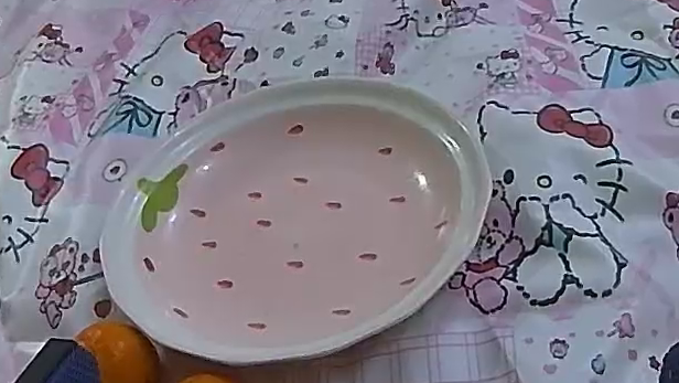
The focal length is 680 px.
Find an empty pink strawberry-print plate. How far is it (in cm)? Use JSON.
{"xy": [297, 221], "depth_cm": 35.9}
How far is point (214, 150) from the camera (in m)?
0.395
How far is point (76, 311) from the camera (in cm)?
31.4
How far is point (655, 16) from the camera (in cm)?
42.1
